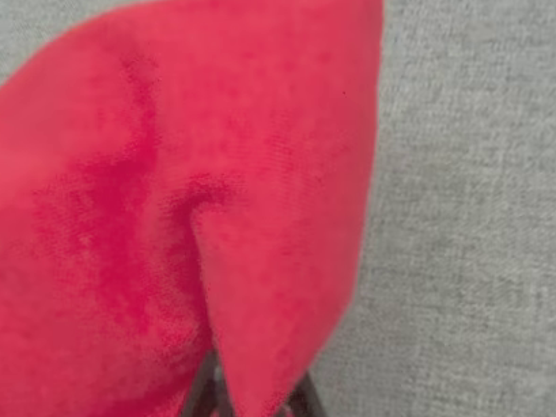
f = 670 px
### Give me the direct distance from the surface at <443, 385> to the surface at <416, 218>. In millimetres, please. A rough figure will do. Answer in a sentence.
I'd say 38 millimetres.

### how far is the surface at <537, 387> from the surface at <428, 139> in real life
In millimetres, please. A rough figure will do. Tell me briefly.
Best guess: 62 millimetres.

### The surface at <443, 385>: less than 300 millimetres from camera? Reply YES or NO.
YES

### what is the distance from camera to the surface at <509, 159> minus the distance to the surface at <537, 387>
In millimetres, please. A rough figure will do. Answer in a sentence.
My estimate is 26 millimetres.

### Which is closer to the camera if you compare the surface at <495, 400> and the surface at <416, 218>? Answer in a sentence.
The surface at <495, 400> sits closer.

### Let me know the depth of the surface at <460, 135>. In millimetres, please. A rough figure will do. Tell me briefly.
160 millimetres, roughly.

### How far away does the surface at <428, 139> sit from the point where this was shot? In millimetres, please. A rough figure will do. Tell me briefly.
Approximately 161 millimetres.

